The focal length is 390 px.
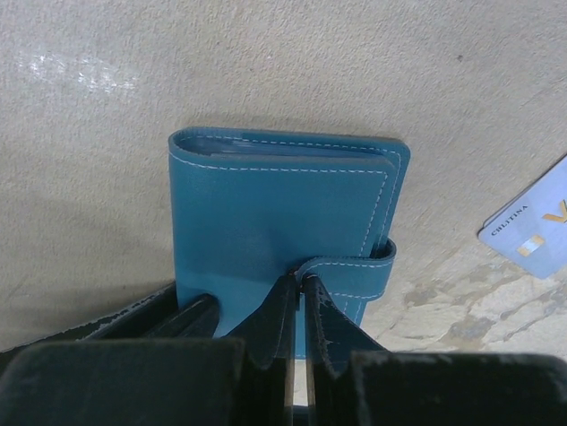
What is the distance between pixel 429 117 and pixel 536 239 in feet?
0.28

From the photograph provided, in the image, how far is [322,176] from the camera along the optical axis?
0.419 feet

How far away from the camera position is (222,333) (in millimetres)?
169

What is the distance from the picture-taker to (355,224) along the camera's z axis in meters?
0.14

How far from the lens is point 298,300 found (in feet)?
0.36

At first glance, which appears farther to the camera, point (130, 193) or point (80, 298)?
point (80, 298)

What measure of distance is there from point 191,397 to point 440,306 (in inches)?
7.25

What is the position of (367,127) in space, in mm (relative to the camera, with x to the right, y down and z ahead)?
(29, -29, 131)

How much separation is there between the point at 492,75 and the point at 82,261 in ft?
0.54

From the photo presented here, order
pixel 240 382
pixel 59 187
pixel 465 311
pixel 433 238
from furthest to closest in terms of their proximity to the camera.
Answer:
pixel 465 311 → pixel 433 238 → pixel 59 187 → pixel 240 382

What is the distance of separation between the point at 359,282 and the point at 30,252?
0.13 meters

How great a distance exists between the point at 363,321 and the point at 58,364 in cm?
17.5

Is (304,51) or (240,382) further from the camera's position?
(304,51)

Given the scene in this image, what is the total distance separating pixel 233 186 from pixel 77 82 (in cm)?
5.4

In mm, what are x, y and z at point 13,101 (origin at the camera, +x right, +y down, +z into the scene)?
(-79, -33, 119)

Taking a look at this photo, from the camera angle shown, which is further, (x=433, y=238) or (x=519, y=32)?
(x=433, y=238)

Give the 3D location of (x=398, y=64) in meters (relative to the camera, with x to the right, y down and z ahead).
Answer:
(0.036, -0.046, 0.120)

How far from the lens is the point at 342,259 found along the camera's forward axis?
146mm

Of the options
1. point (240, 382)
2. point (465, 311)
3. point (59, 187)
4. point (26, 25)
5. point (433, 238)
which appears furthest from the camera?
point (465, 311)

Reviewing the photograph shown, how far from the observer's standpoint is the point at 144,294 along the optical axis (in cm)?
17.0

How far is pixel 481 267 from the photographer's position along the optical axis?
0.18m

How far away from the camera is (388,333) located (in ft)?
0.66

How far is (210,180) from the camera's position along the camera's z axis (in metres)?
0.12
